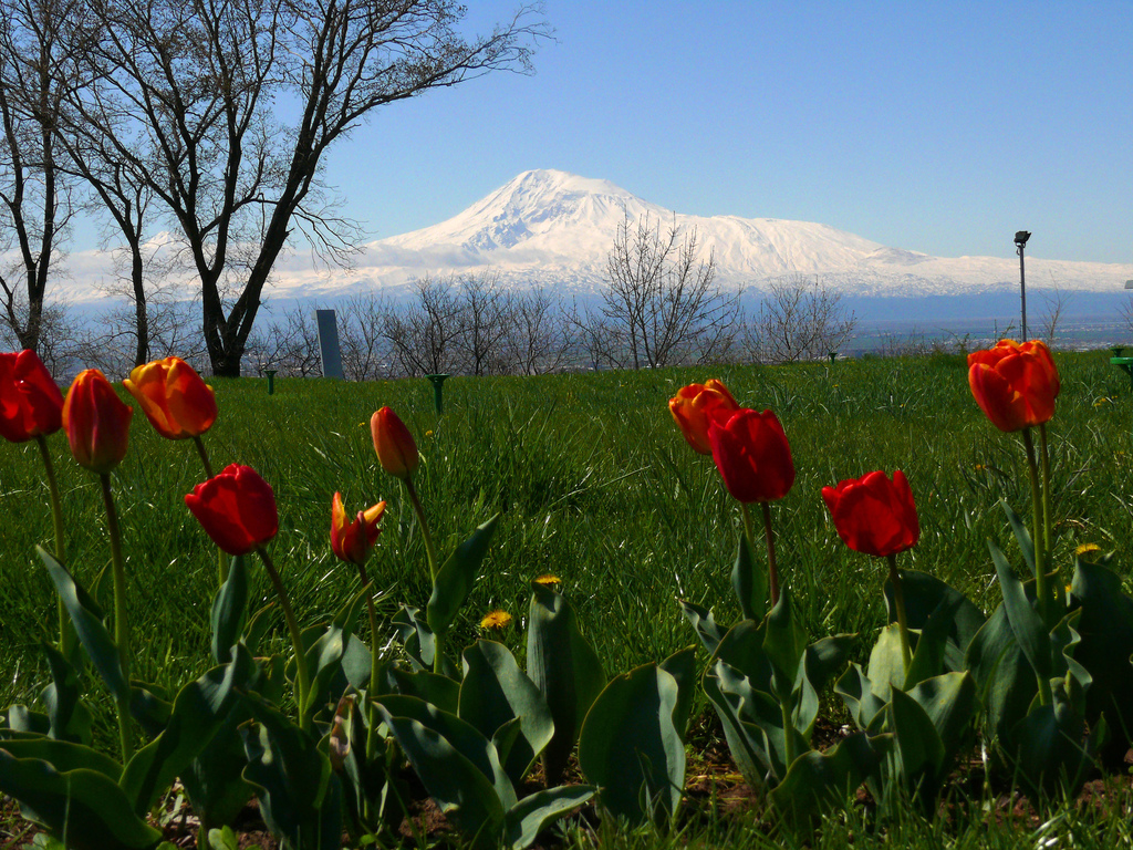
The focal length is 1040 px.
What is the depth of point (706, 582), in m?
1.039
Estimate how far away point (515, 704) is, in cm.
71.8
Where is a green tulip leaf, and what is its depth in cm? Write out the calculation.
Pixel: (561, 673)
Edges: (552, 589), (559, 780)
Span in pixels = sqrt((559 - 552)^2 + (780 - 589)^2) = 191 px
True span ≈ 13.7 cm
Depth = focal length * true span / span in pixels = 1040 * 13.7 / 191 = 74.6 cm
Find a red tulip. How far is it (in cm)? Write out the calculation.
Pixel: (95, 422)
Edges: (86, 370), (104, 473)
Span in pixels = sqrt((104 - 86)^2 + (473 - 370)^2) = 105 px
True span ≈ 6.3 cm
Depth = focal length * true span / span in pixels = 1040 * 6.3 / 105 = 62.4 cm
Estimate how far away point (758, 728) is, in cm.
69.0
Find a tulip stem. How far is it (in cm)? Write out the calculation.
Pixel: (120, 615)
Edges: (107, 473), (128, 760)
Span in pixels = sqrt((128 - 107)^2 + (760 - 473)^2) = 288 px
True span ≈ 17.6 cm
Depth = focal length * true span / span in pixels = 1040 * 17.6 / 288 = 63.6 cm
